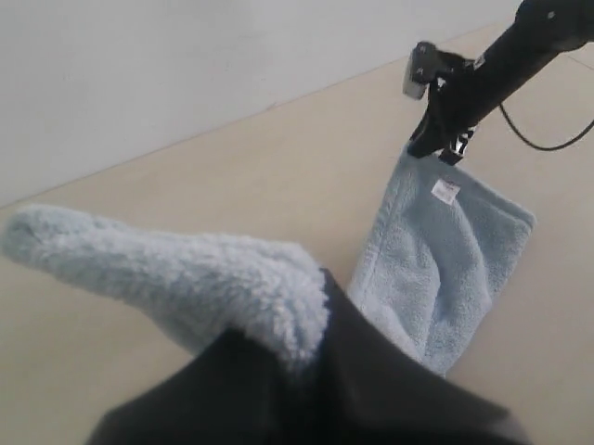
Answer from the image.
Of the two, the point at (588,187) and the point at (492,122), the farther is the point at (492,122).
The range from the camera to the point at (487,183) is 0.693 m.
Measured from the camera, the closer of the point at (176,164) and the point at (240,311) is the point at (240,311).
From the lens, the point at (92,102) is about 0.685 m away.
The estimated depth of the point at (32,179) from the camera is 0.717 m.
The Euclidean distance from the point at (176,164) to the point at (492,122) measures 0.543 m.
